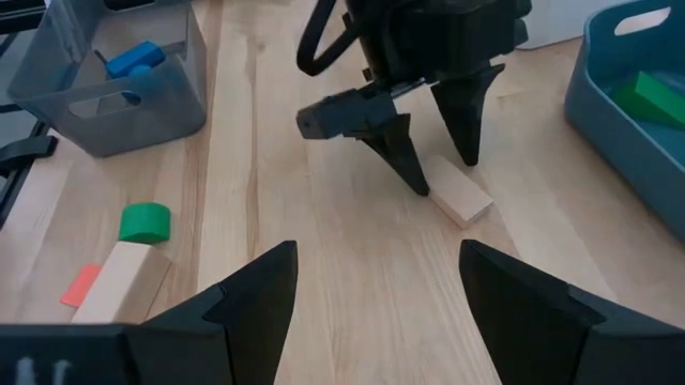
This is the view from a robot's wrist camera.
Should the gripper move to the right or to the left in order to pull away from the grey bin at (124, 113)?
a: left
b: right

b: right

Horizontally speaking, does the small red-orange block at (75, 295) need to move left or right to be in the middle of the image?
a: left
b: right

b: right

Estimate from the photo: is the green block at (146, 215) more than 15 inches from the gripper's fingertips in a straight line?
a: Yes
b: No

b: No

